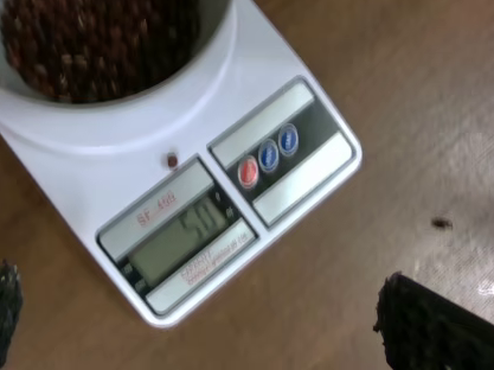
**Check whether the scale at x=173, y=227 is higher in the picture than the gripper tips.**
Yes.

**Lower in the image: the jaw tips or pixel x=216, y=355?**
Pixel x=216, y=355 is lower in the image.

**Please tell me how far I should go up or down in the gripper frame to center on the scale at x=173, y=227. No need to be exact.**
Move the gripper 5 cm down.

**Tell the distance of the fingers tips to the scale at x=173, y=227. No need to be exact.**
Something like 11 cm.

